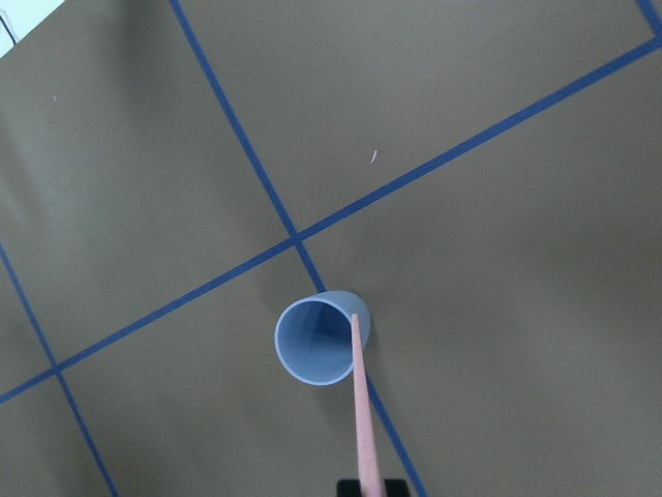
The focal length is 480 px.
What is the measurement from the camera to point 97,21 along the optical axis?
0.581 meters

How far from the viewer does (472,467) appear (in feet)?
1.629

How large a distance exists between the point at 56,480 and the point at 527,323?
67.6cm

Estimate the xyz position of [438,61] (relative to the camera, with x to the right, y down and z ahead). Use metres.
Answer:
(0.103, -0.181, 0.467)

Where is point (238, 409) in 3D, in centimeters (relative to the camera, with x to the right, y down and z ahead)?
(-11.3, 19.5, 57.5)

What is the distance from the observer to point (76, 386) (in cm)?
65.1

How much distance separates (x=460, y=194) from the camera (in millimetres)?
473

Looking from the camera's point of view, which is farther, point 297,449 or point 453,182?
point 297,449

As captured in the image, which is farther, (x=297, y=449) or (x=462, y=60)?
(x=297, y=449)

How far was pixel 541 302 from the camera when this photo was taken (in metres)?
0.460

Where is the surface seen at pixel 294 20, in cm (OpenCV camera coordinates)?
(-4.0, -24.0, 50.7)

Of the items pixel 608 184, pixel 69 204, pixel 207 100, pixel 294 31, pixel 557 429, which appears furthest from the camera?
pixel 69 204

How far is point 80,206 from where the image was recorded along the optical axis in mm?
618

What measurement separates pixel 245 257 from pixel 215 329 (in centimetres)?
9.9

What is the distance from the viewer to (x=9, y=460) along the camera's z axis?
70.7 centimetres

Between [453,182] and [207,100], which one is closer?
[453,182]

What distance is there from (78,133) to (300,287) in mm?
352

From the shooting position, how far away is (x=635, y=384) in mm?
442

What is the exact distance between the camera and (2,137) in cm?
64.7

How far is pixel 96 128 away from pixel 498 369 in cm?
54.7

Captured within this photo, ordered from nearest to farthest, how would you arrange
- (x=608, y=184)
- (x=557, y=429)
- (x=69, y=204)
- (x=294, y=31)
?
1. (x=608, y=184)
2. (x=557, y=429)
3. (x=294, y=31)
4. (x=69, y=204)

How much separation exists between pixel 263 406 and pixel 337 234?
0.739ft

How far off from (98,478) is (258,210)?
44.7 centimetres
